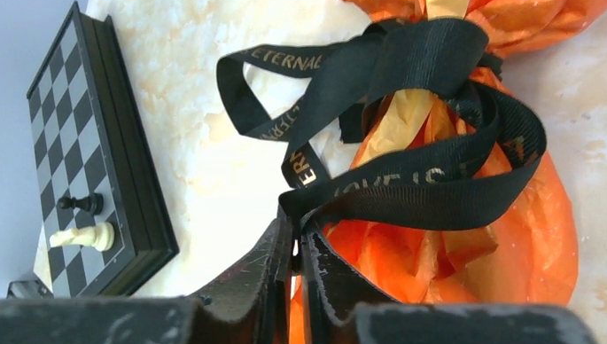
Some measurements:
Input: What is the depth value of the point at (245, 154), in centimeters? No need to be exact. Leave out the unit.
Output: 29
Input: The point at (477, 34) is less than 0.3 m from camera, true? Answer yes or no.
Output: yes
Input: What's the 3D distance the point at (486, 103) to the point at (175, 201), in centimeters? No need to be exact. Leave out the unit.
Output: 27
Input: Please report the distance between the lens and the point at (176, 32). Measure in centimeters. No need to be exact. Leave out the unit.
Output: 36
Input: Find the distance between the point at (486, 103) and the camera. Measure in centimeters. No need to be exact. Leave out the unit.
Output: 12
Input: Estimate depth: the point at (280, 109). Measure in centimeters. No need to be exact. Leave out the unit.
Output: 27
